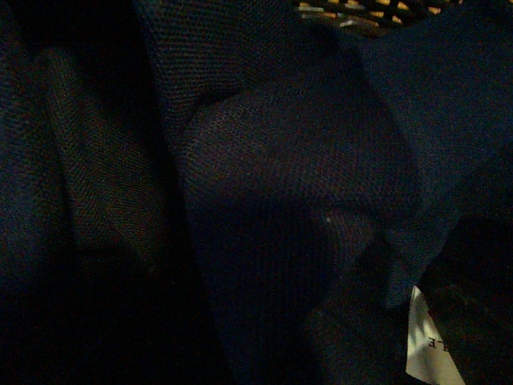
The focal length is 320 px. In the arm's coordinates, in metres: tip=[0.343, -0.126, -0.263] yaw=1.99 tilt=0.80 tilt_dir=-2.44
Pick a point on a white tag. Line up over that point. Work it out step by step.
White tag: pixel (429, 346)
Going straight down, the gripper lands at: (282, 267)
Offset right in the image ≈ 0.042 m
Offset up in the image ≈ -0.021 m
Image right, in the arm's axes = (cos(yaw), sin(yaw)) = (cos(1.99), sin(1.99)) = (-0.407, 0.913)
Image up, in the arm's axes = (-sin(yaw), cos(yaw)) = (-0.913, -0.407)
Move = offset right × image right + offset up × image up = 0.042 × (-0.407, 0.913) + (-0.021) × (-0.913, -0.407) = (0.002, 0.047) m
Goal = tip + move = (0.343, -0.126) + (0.002, 0.047) = (0.345, -0.079) m
Distance to move = √(0.002² + 0.047²) = 0.047 m
Lined up before moving (within 0.02 m)? 0.047 ≥ 0.02, so no
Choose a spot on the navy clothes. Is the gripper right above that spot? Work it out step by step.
Navy clothes: pixel (264, 184)
Going straight down, the gripper lands at: (282, 267)
Offset right in the image ≈ 0.006 m (as if seen from straight overhead; perspective puts the point's pixel left of the landing spot)
Offset up in the image ≈ 0.015 m
Image right, in the arm's axes = (cos(yaw), sin(yaw)) = (cos(1.99), sin(1.99)) = (-0.407, 0.913)
Image up, in the arm's axes = (-sin(yaw), cos(yaw)) = (-0.913, -0.407)
Move = offset right × image right + offset up × image up = 0.006 × (-0.407, 0.913) + 0.015 × (-0.913, -0.407) = (-0.016, -0.001) m
Goal = tip + move = (0.343, -0.126) + (-0.016, -0.001) = (0.327, -0.127) m
Distance to move = √((-0.016)² + (-0.001)²) = 0.016 m
Lined up (within 0.02 m)? 0.016 < 0.02, so yes
